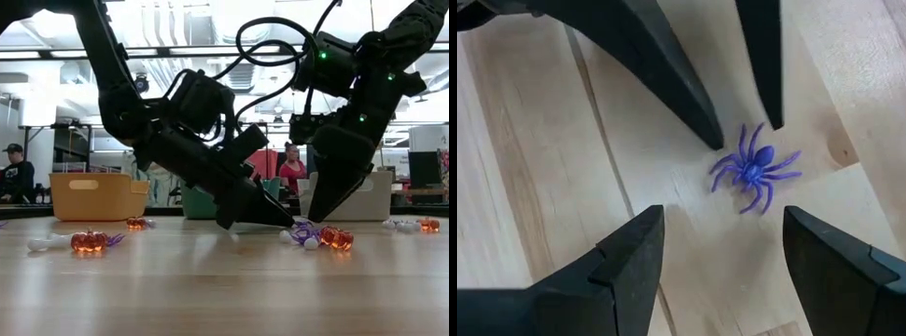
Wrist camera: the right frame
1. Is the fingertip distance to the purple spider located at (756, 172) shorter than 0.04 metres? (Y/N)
Y
